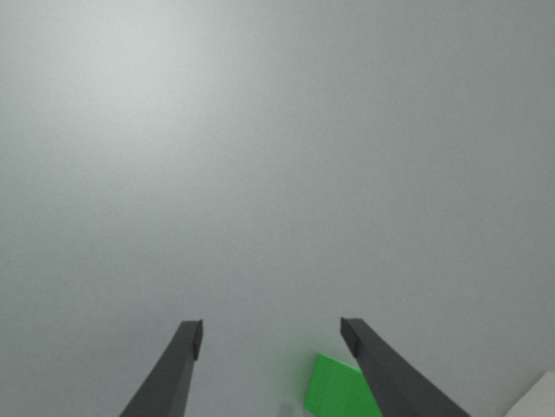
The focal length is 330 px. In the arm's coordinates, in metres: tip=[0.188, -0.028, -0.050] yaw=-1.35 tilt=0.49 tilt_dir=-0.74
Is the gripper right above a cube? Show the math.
Cube: at (339, 391)
Where the gripper would land: (226, 305)
Offset right in the picture: about 0.049 m
Offset up in the picture: about -0.040 m
Picture right, in the arm's axes = (cos(yaw), sin(yaw)) = (cos(-1.35), sin(-1.35)) = (0.219, -0.976)
Picture up, in the arm's axes = (-sin(yaw), cos(yaw)) = (0.976, 0.219)
Move = offset right * picture right + offset up * picture up = 0.049 * (0.219, -0.976) + (-0.040) * (0.976, 0.219) = (-0.028, -0.057) m
Target = tip + move = (0.188, -0.028) + (-0.028, -0.057) = (0.160, -0.085) m
Distance to move = sqrt((-0.028)^2 + (-0.057)^2) = 0.064 m
Lined up (within 0.02 m)? 0.064 >= 0.02, so no
